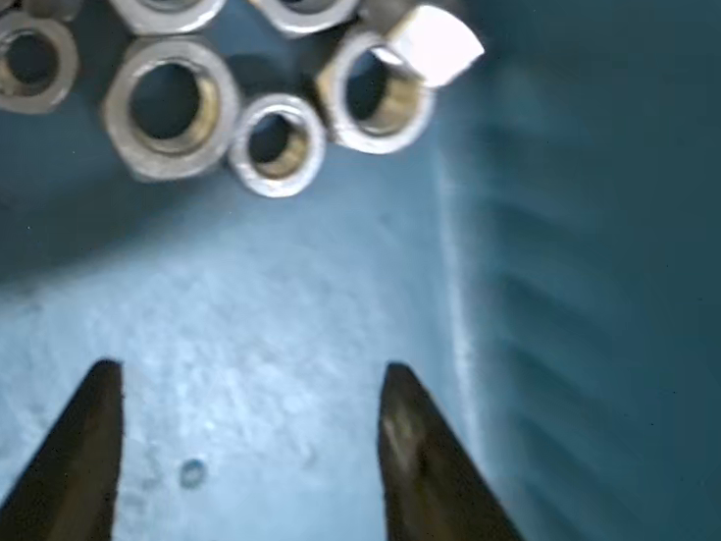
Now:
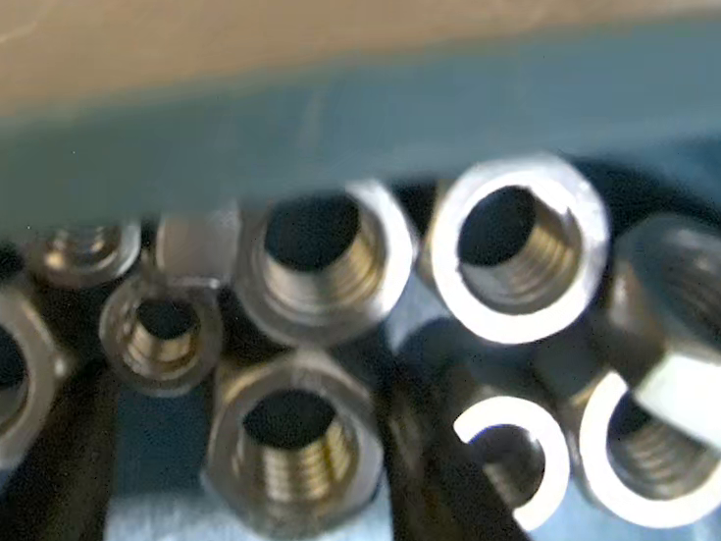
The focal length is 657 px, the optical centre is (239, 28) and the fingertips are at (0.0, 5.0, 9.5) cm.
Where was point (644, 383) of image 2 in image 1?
[395, 31]
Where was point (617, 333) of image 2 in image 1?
[377, 4]
